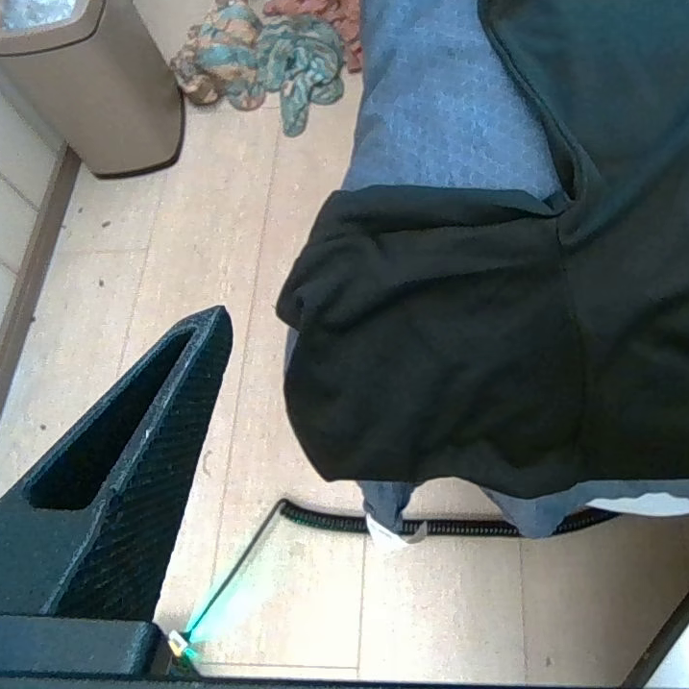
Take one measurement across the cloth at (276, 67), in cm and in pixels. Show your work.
Actual size ≈ 32.4 cm
Edges: (188, 36), (342, 91)
Apparent size = √((342 − 188)² + (91 − 36)²) = 164 px
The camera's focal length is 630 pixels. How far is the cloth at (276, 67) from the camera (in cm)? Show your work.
Distance from the camera = focal length × actual size / apparent size = 630 × 32.4 / 164 = 124.5 cm
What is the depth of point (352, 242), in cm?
32.1
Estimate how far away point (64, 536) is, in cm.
7.4
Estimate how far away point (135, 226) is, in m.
1.12
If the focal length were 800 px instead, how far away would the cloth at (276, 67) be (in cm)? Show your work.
Distance from the camera = focal length × actual size / apparent size = 800 × 32.4 / 164 = 158.0 cm
